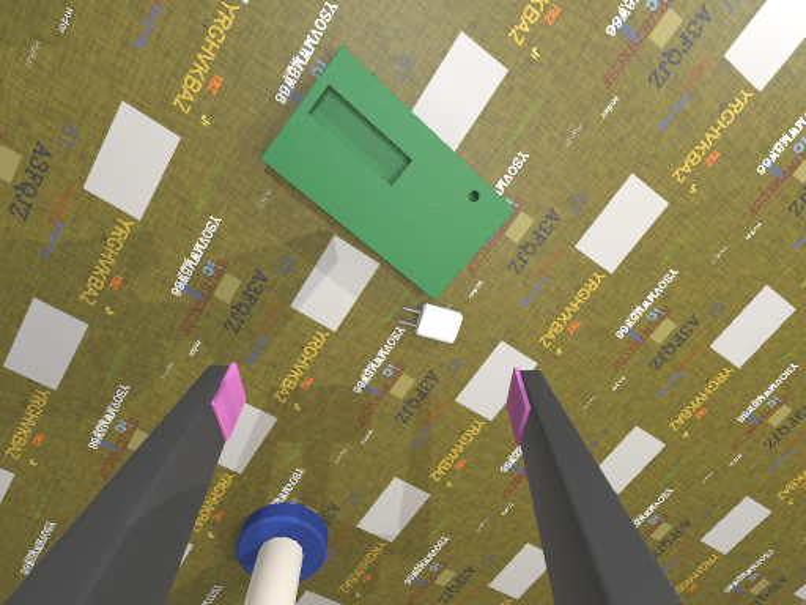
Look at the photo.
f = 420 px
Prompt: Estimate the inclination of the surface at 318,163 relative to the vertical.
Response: Roughly 90 degrees.

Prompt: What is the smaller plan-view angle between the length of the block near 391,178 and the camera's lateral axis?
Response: Roughly 40 degrees.

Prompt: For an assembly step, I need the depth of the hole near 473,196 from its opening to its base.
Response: Roughly 0.5 inches.

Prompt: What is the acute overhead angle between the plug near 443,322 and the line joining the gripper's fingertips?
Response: Roughly 17 degrees.

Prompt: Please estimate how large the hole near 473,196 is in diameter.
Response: Roughly 0.3 inches.

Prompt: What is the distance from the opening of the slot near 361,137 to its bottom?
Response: Roughly 0.4 inches.

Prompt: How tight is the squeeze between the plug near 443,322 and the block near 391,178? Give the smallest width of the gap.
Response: Roughly 0.4 inches.

